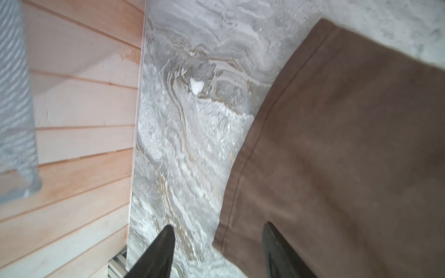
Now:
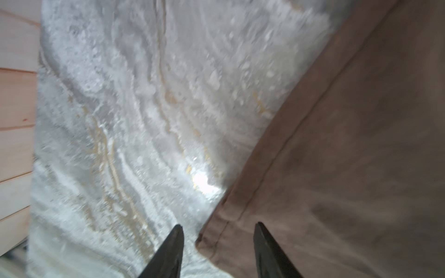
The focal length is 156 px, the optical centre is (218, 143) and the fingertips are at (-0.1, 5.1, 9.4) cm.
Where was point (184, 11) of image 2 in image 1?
[192, 120]
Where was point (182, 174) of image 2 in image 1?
[201, 199]
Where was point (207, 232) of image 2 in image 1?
[217, 234]
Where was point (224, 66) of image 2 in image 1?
[212, 141]
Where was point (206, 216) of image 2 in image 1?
[217, 224]
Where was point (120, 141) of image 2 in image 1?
[170, 182]
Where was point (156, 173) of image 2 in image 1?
[189, 199]
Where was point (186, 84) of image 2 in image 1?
[197, 151]
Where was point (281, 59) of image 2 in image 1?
[237, 136]
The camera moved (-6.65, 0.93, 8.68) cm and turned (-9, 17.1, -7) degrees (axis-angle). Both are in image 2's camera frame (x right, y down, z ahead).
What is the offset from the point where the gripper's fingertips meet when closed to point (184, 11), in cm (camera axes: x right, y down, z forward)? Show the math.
Match in image 1: (192, 120)
Lens distortion: small
Corrected for the turn = (192, 120) rotated by (9, -17.1, 7) degrees = (143, 84)
Shift in y = 84 − 11 = 73 px
Pixels from centre = 84 − 143 = -59 px
Depth = (focal length × move down − pixels from centre × move ahead) ÷ shift = (156 × 0.93 − (-59) × 8.68) ÷ 73 = (145.08 − (-512.12)) ÷ 73 = 657.2 ÷ 73 = 9.0 cm
Right of the camera ≈ -1.9 cm
Down from the camera ≈ -7.1 cm
Offset = (right, down, depth) − fingertips = (-1.9, -7.1, 9.0) − (-0.1, 5.1, 9.4) = (-1.8, -12.2, -0.4) cm
Between the fingers? no
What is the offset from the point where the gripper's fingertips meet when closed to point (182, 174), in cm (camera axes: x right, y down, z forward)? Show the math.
Match in image 1: (201, 199)
Lens distortion: small
Corrected for the turn = (201, 199) rotated by (9, -17.1, 7) degrees = (147, 171)
Shift in x = 147 − 182 = -35 px
Pixels from centre = 147 − 218 = -71 px
Depth = (focal length × move right − pixels from centre × move ahead) ÷ shift = (156 × (-6.65) − (-71) × 8.68) ÷ (-35) = (-1037.4 − (-616.28)) ÷ (-35) = -421.12 ÷ (-35) = 12.0 cm
Right of the camera = (x − centre x) × depth ÷ focal length = (182 − 218) × 12.0 ÷ 156 = -2.8 cm
Down from the camera = (y − centre y) × depth ÷ focal length = (174 − 143) × 12.0 ÷ 156 = 2.4 cm
Offset = (right, down, depth) − fingertips = (-2.8, 2.4, 12.0) − (-0.1, 5.1, 9.4) = (-2.7, -2.7, 2.6) cm
Between the fingers? no
